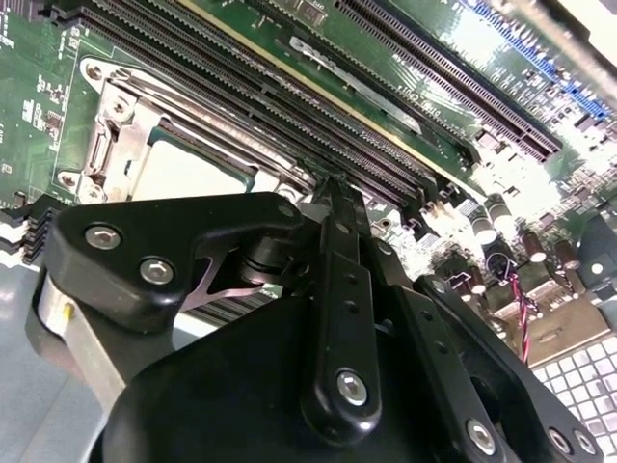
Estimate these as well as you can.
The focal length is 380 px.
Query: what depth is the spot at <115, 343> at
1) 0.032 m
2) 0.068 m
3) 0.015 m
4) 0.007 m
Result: 2) 0.068 m
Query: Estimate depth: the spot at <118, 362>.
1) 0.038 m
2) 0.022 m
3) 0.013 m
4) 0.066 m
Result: 4) 0.066 m
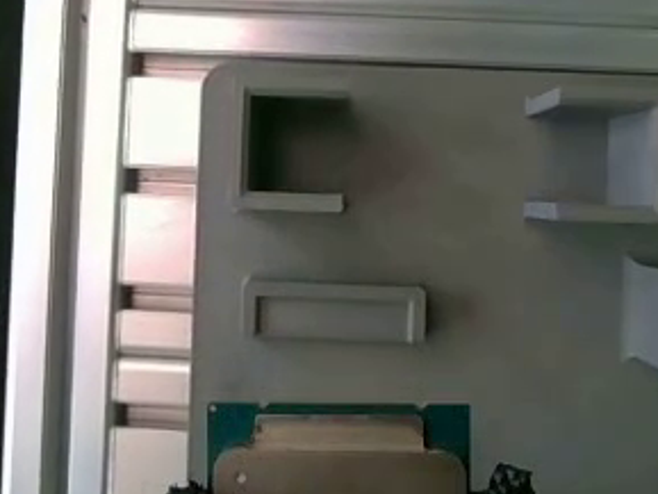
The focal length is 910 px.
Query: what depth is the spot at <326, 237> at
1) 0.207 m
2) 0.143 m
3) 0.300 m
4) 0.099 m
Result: 3) 0.300 m
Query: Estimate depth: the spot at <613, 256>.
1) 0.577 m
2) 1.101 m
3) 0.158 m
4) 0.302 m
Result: 4) 0.302 m
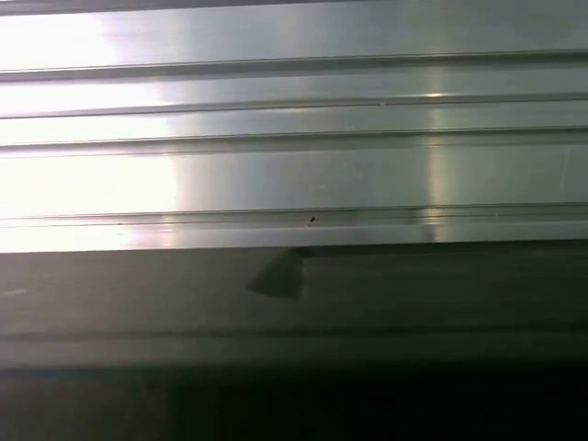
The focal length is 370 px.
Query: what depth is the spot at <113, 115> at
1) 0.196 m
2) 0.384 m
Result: 1) 0.196 m
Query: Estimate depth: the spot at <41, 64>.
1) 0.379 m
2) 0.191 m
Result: 2) 0.191 m
